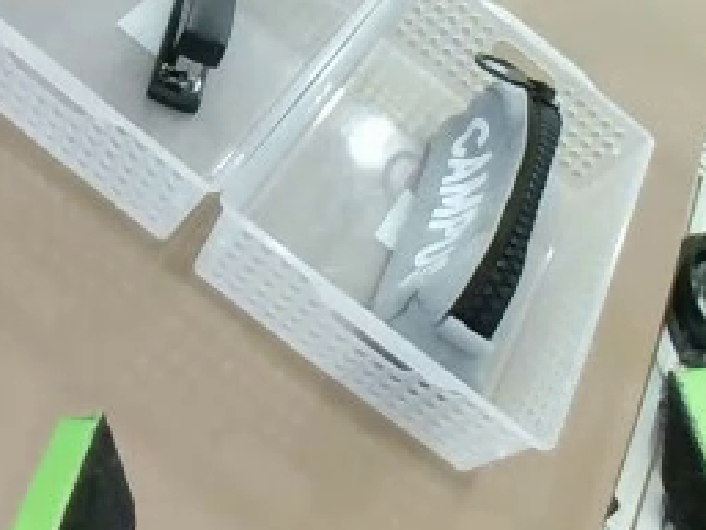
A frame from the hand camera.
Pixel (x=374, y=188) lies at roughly 63.2 cm from the camera.
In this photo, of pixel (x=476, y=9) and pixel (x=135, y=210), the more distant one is pixel (x=476, y=9).
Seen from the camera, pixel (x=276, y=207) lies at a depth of 58.5 cm.
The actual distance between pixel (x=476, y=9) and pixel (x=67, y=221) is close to 32.1 cm.
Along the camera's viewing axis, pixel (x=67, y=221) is 51.5 cm out.
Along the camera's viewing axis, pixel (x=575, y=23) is 84.3 cm out.
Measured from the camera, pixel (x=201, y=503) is 48.0 cm away.
